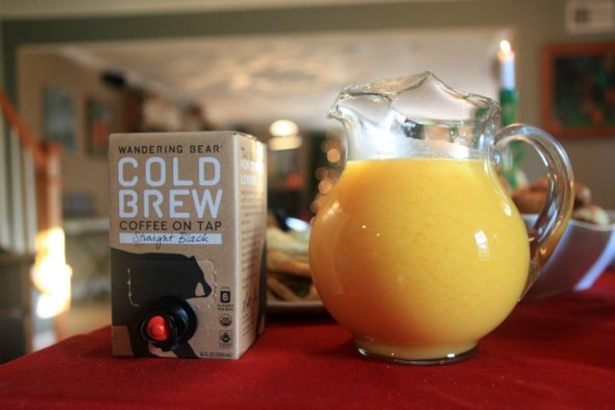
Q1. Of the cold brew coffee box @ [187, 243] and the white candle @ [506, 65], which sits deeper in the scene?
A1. the white candle

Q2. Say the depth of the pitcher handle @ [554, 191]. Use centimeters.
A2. about 75.4 cm

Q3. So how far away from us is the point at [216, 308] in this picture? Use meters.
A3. about 0.718 m

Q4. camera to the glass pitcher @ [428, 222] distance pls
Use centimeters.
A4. about 68.0 cm

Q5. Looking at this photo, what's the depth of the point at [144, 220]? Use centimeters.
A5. about 73.1 cm

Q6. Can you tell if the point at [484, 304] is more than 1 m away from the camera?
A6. no

